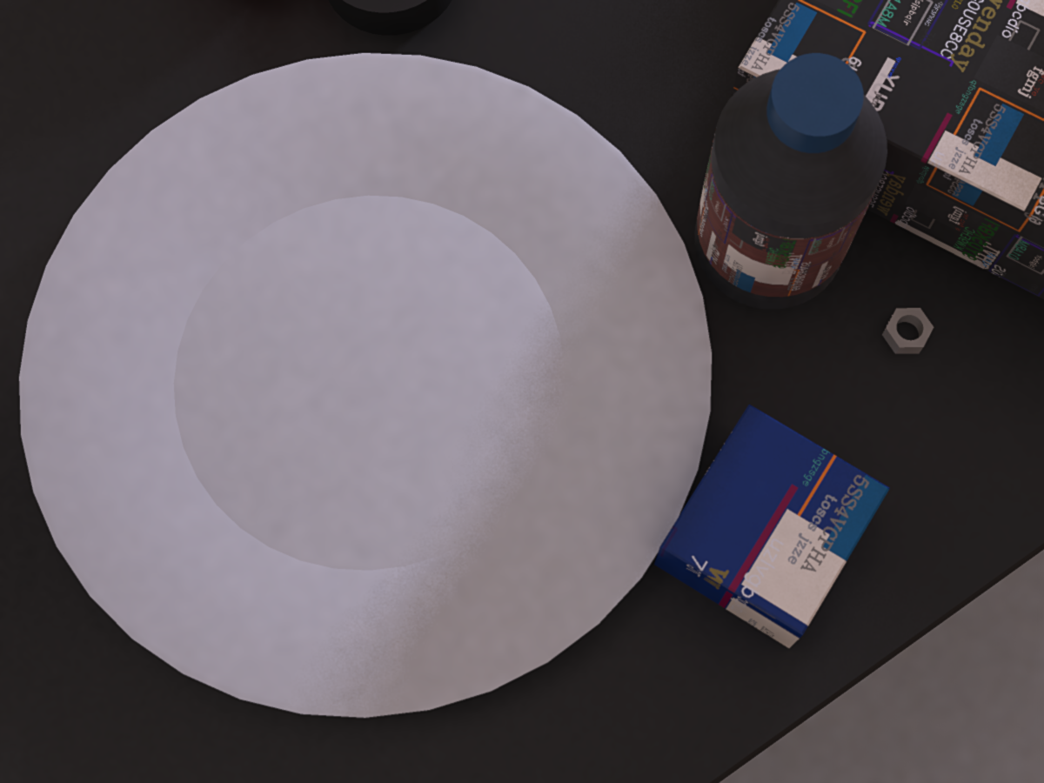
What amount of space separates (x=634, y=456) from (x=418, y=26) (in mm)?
208

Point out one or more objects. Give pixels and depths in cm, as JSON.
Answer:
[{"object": "bottle", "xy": [788, 182], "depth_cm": 55.2}, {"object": "nut", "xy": [913, 318], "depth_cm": 63.9}]

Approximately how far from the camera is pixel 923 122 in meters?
0.60

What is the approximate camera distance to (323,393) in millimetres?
637

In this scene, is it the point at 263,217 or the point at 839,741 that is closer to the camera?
the point at 263,217

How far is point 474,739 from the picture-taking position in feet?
1.98

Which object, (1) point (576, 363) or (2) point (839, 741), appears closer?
(1) point (576, 363)

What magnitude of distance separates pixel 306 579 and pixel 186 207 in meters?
0.16

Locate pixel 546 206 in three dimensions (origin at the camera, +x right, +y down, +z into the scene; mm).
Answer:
(10, -74, 650)

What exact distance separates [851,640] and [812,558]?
0.157 feet

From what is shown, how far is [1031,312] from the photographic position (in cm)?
64.4

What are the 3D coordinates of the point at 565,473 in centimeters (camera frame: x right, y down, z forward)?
(1.7, 3.1, 62.3)

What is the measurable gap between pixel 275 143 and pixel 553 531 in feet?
0.64

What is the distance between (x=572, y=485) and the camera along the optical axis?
620mm

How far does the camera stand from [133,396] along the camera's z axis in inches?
24.94

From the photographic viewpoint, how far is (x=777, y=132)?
1.775 ft

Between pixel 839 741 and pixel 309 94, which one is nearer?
pixel 309 94

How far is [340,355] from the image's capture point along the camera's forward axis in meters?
0.64
